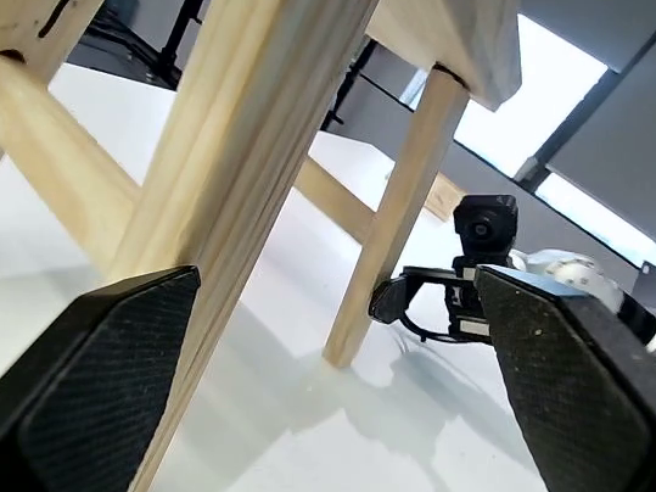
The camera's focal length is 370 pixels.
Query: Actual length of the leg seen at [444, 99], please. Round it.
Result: Around 23 centimeters.
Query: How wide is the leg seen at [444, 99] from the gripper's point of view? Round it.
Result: Around 3 centimeters.
